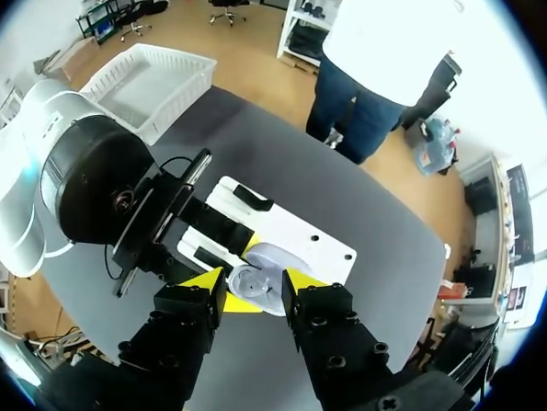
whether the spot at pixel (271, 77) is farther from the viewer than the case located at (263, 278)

Yep

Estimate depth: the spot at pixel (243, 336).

11.1 in

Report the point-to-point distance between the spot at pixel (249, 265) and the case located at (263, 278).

0.5 in

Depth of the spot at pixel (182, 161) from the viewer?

13.5 in

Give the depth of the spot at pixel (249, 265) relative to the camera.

4.9 in

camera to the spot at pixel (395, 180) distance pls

55.8 in

